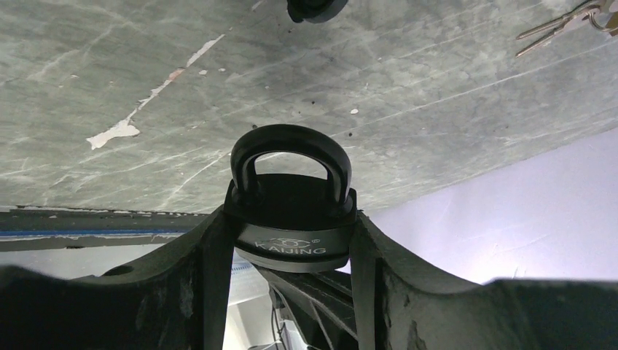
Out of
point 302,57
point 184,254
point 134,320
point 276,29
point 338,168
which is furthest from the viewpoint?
point 302,57

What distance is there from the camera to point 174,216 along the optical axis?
13.82 inches

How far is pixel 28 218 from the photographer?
0.834 feet

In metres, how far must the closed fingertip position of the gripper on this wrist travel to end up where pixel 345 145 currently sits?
0.141

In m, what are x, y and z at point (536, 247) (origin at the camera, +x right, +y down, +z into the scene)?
(0.429, 0.133, 0.586)

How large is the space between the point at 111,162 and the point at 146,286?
17.6 cm

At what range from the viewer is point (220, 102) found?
0.175 metres

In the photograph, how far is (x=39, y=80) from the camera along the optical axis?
12.9cm

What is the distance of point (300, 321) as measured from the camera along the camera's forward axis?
21.6 centimetres

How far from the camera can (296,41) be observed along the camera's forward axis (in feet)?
0.477

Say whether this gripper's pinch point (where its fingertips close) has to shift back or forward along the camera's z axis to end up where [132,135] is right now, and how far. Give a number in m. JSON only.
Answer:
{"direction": "forward", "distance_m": 0.033}

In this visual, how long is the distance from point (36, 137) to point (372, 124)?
21.3 centimetres

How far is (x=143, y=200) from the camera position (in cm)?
28.0

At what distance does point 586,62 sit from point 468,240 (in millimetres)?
485

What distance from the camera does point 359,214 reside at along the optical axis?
0.133m

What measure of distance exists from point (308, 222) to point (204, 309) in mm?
51

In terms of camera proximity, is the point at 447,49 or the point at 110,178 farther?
the point at 110,178

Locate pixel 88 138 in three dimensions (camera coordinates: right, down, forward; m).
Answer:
(-0.123, -0.021, 0.174)

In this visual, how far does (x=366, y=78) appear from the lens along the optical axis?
0.188m

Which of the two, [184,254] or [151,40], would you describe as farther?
[151,40]

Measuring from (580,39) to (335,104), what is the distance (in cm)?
16.6

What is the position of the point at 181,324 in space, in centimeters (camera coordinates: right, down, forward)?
(-3.2, 3.7, 7.9)

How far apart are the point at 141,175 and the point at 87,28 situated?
139mm

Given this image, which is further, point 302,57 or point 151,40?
point 302,57

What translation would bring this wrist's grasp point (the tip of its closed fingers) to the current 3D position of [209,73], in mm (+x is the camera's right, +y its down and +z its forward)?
(-41, -67, 1)

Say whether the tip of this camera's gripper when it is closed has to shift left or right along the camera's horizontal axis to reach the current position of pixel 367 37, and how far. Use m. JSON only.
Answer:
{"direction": "right", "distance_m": 0.035}

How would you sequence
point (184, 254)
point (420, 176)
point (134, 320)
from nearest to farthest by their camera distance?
point (134, 320) < point (184, 254) < point (420, 176)
